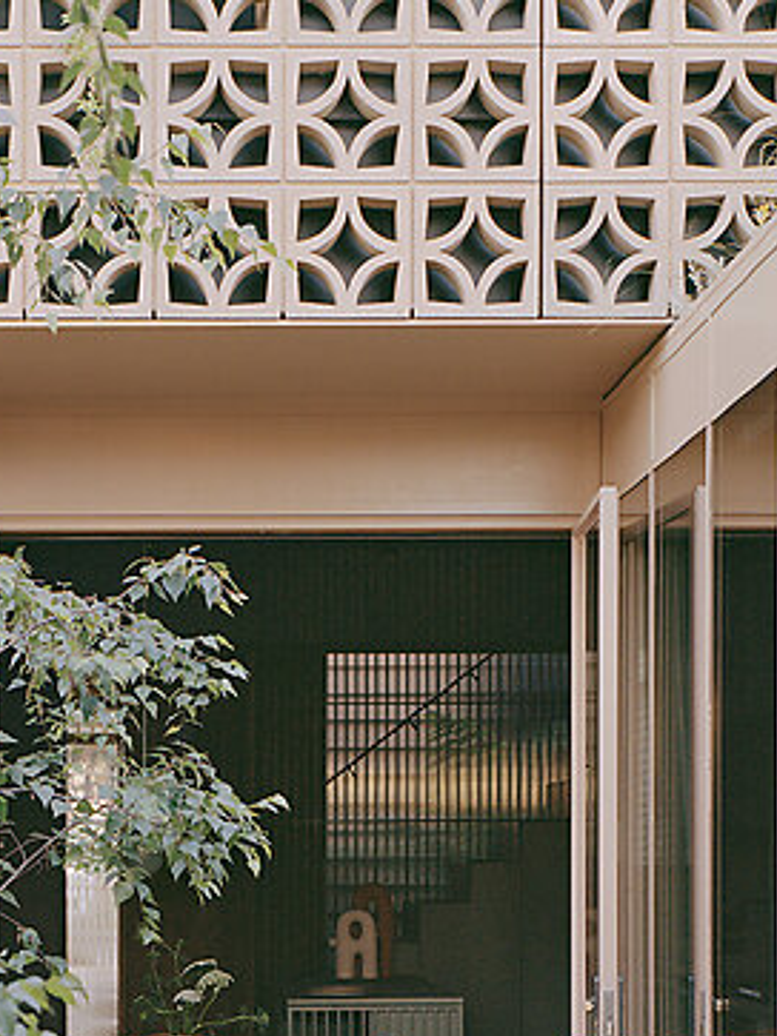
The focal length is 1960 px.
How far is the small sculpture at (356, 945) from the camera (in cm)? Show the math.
Endpoints: (355, 908), (357, 980)
Real size ≈ 37.3 cm
Size in pixels = √((357 - 355)² + (980 - 908)²) = 72 px
Distance = focal length · real size / size in pixels = 1960 · 37.3 / 72 = 1015.4 cm
